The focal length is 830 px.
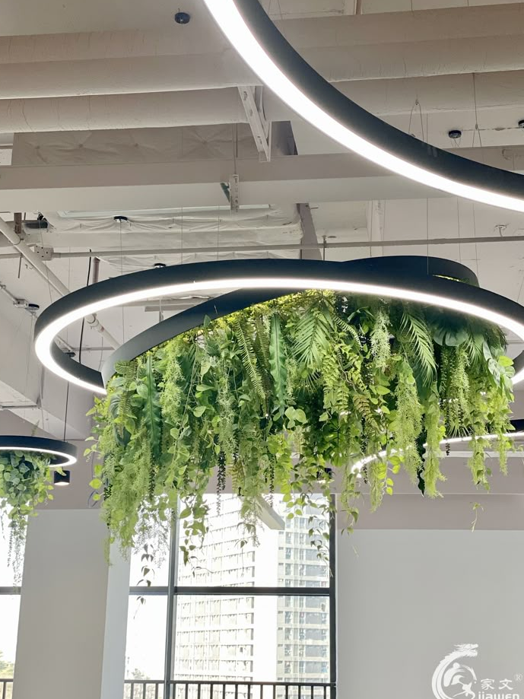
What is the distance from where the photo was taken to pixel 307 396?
2.81m

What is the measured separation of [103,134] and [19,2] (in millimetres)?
818

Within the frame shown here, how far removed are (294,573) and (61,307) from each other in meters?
7.64

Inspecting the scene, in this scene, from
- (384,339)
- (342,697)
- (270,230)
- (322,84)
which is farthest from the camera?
(342,697)

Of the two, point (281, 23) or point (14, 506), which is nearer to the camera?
point (281, 23)

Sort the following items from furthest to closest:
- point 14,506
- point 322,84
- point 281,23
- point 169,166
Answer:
point 14,506 → point 169,166 → point 281,23 → point 322,84

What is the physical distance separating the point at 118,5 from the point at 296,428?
2134 millimetres

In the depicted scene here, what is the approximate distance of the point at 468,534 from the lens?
8713 mm

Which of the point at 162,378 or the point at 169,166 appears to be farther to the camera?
the point at 169,166

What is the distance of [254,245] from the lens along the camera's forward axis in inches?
207

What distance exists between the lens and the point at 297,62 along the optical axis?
150cm

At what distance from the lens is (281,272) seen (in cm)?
239

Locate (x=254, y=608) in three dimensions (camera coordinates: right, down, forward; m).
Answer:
(-0.09, 3.05, 9.79)

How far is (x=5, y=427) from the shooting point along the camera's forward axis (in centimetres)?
933

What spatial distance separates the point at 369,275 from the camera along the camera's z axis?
237 centimetres

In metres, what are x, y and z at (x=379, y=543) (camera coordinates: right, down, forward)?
(1.23, 2.04, 8.72)

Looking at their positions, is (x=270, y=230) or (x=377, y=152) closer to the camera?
(x=377, y=152)

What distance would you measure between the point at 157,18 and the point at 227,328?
1800mm

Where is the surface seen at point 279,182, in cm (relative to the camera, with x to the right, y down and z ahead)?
(9, -81, 405)

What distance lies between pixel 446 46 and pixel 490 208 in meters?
2.44

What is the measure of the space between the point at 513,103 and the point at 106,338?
181 inches

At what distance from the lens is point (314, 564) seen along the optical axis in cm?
987

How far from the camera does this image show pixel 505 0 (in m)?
3.63
